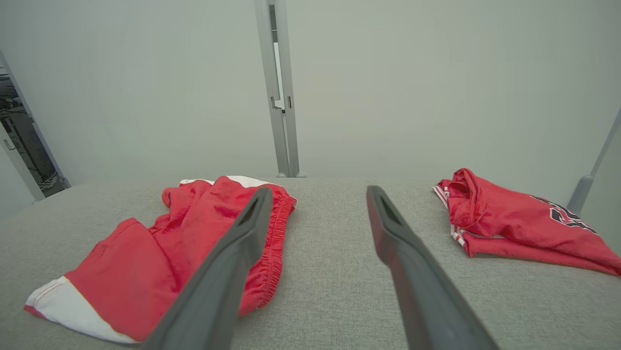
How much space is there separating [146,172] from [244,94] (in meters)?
0.535

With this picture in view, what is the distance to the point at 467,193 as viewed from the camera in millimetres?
375

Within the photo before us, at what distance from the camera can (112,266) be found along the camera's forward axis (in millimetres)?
278

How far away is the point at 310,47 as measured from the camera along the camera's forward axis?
0.671 meters

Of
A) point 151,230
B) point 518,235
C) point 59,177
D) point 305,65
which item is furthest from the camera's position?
point 59,177

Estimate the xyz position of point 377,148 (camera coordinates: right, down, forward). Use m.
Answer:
(0.218, -0.082, 0.775)

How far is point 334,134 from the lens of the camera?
772mm

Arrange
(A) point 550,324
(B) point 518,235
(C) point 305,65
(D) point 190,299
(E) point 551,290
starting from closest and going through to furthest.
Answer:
(D) point 190,299 → (A) point 550,324 → (E) point 551,290 → (B) point 518,235 → (C) point 305,65

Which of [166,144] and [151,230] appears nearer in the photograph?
[151,230]

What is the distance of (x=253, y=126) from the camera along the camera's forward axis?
795mm

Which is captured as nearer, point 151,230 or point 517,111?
point 151,230

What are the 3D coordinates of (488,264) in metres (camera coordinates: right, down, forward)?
(0.216, 0.109, 0.283)

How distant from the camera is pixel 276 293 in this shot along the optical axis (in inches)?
10.35

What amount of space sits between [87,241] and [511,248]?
1.955ft

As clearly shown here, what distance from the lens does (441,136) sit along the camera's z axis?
733 mm

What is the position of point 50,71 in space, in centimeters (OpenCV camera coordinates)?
(-91.7, -36.2, 79.5)

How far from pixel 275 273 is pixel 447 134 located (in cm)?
69.5

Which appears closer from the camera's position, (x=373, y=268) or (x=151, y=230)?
(x=373, y=268)

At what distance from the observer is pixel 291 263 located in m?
0.298

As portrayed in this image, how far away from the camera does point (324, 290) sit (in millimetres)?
263

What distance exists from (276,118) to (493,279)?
26.33 inches

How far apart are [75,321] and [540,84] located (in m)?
1.057

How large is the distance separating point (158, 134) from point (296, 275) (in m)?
0.822
